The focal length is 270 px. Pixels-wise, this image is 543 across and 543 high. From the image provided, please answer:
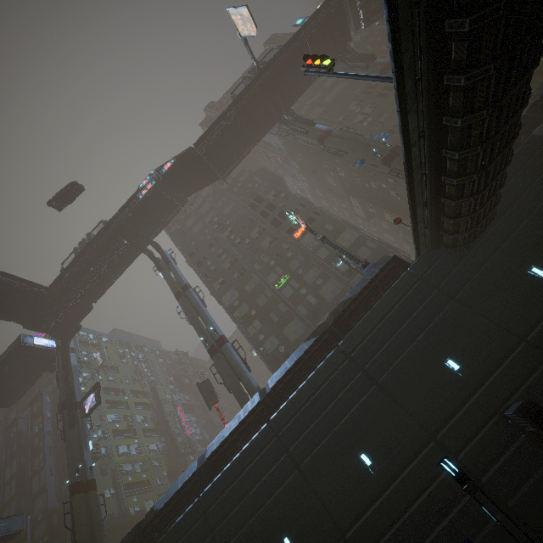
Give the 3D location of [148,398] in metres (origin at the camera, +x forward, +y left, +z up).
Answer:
(57.66, 26.22, -26.94)

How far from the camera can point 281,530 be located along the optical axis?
529 inches

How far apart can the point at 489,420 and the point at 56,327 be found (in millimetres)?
44496

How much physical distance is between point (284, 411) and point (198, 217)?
39.7m

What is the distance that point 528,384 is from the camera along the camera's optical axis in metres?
11.4

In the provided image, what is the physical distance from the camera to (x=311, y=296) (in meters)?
29.3

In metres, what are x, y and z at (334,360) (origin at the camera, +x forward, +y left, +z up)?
(15.56, -3.62, -5.08)

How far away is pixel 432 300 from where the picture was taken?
14.5 m

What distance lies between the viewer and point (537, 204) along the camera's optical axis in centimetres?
1419

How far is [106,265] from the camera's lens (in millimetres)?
34469

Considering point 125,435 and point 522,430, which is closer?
point 522,430

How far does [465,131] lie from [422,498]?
14.5 meters

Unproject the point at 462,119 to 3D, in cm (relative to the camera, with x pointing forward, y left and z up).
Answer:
(823, -580, 461)

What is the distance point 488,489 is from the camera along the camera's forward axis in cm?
1095

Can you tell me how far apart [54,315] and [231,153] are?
2999 cm

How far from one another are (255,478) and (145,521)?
29.7ft

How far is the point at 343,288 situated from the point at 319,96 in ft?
120

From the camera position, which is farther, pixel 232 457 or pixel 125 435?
pixel 125 435

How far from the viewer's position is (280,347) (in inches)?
1114

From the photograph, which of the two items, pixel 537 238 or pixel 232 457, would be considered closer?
pixel 537 238

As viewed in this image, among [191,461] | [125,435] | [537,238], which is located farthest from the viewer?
[191,461]

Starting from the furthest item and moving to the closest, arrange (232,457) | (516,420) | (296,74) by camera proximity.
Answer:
(296,74)
(232,457)
(516,420)

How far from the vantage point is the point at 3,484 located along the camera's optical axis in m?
39.7
